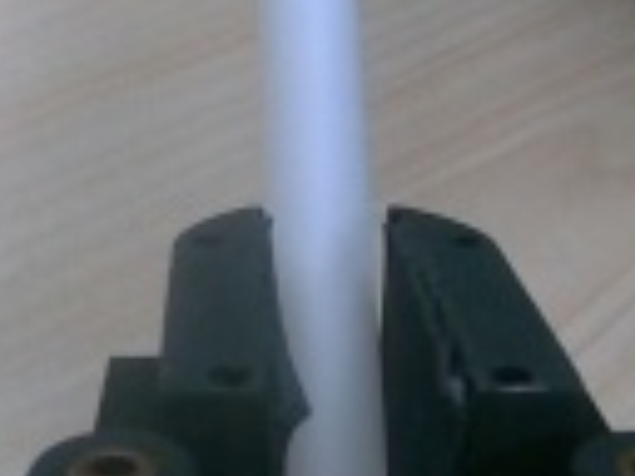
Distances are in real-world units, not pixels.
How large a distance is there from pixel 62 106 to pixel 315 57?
0.116 metres

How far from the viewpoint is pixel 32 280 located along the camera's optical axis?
0.189 m

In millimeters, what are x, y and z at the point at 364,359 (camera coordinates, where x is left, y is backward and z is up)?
(-4, -98, -11)

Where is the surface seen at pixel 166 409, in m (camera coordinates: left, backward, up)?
(0.011, -0.076, -0.012)

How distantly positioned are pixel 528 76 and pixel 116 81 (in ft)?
0.322

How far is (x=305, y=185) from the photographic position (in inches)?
4.14

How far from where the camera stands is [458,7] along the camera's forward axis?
0.889 feet

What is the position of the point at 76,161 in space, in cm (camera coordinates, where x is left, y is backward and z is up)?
(4.8, -20.9, 1.5)

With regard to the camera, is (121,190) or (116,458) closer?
(116,458)

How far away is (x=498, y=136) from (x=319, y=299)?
152 mm

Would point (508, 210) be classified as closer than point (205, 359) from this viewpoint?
No

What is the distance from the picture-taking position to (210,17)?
0.246 m

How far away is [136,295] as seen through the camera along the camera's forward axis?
0.193 meters

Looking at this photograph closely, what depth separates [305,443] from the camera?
0.309ft

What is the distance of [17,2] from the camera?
9.19 inches

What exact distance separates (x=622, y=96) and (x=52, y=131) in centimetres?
13.6

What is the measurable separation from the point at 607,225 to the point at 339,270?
14.6 cm

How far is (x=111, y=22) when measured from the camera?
0.237 m

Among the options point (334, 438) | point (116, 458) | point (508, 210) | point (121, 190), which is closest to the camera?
point (116, 458)

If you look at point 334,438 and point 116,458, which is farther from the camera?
point 334,438

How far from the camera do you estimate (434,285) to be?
92 millimetres

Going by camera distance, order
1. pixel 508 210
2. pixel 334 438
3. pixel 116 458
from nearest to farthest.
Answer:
pixel 116 458 → pixel 334 438 → pixel 508 210
